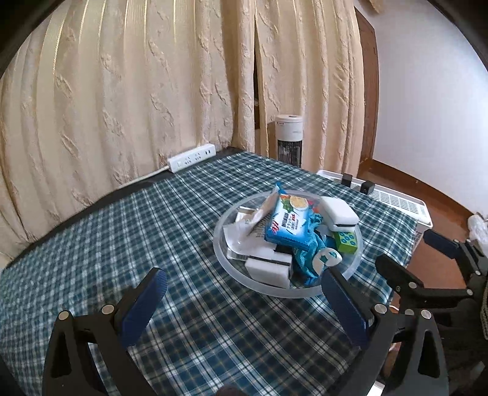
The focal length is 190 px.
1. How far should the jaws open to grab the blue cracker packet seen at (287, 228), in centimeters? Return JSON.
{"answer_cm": 4.7}
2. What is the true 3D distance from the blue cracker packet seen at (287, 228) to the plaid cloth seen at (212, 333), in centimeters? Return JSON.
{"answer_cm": 15.3}
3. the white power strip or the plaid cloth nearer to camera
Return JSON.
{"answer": "plaid cloth"}
